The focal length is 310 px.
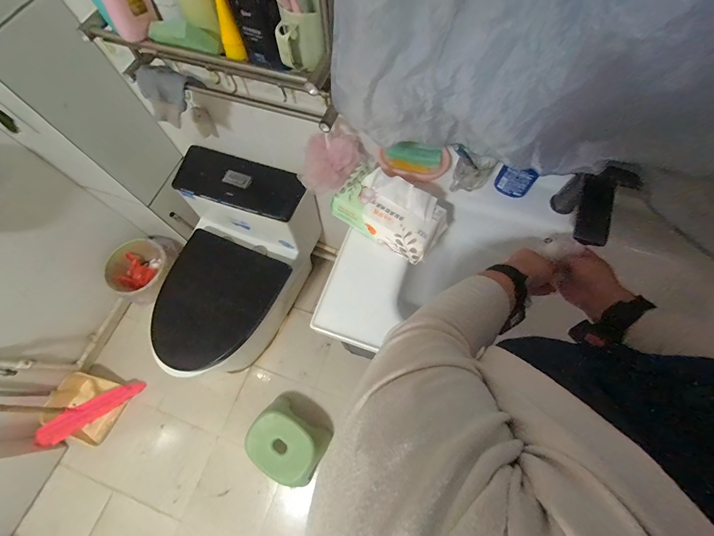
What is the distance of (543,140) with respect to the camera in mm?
451

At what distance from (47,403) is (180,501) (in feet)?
2.166

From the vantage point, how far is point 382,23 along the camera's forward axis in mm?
363

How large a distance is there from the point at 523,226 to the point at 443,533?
66.2 centimetres

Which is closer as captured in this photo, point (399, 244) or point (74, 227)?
point (399, 244)

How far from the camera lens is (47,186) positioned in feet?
3.531

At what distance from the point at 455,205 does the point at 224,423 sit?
1.304m

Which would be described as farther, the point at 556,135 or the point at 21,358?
the point at 21,358

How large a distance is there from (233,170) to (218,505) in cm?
131.7

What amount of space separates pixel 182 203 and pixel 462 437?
1221 mm

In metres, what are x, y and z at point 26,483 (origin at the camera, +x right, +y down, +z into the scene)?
(-1.286, 0.836, 1.206)

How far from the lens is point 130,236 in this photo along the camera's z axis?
1423 mm

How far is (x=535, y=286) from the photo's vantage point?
1.754 ft

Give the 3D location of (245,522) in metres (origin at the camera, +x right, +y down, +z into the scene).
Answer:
(-0.445, 1.021, 1.242)

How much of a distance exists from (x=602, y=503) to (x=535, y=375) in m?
0.118

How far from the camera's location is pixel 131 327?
1516 millimetres

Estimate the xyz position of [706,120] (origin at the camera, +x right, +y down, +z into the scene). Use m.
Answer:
(0.395, -0.167, 0.349)

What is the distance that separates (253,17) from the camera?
1.546 ft

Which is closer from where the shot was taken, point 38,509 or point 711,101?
point 711,101

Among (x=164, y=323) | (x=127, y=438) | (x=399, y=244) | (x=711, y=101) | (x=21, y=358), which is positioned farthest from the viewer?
(x=127, y=438)

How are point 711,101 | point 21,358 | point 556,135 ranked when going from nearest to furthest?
point 711,101
point 556,135
point 21,358

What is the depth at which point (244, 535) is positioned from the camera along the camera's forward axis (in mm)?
1235

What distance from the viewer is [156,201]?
108.5 cm
